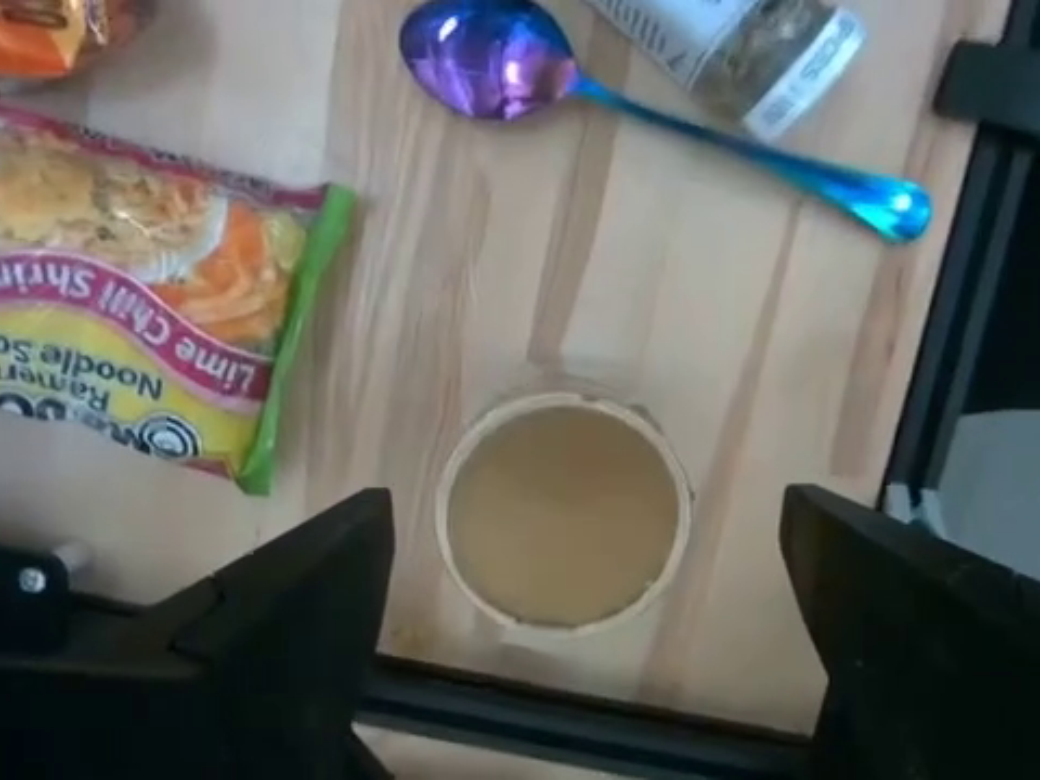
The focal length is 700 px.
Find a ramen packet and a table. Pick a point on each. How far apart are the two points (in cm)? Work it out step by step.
Ramen packet: at (113, 293), depth ≈ 22.4 cm
Table: at (466, 239), depth ≈ 26.0 cm
Offset in the image plane ≈ 11.3 cm
Depth offset = 26.0 − 22.4 = 3.6 cm
Straight-line distance = √(offset in the image plane² + depth offset²) = √(11.3² + 3.6²) = 11.9 cm
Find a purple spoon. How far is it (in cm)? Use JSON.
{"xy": [486, 53], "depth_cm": 23.8}
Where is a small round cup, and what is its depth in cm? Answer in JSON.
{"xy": [560, 514], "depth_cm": 16.1}
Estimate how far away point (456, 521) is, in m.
0.160
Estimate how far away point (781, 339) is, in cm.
26.4
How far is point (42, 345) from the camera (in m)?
0.223
